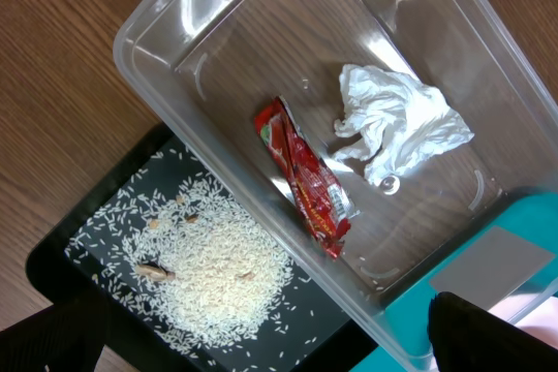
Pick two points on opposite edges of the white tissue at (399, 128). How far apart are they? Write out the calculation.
Physical span ~ 11.3 cm
Edge pixels: (335, 121), (473, 137)
Span in pixels = sqrt((473 - 335)**2 + (137 - 121)**2) = 139 px
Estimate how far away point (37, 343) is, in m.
0.067
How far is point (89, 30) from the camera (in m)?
0.276
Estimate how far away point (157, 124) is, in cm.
29.4
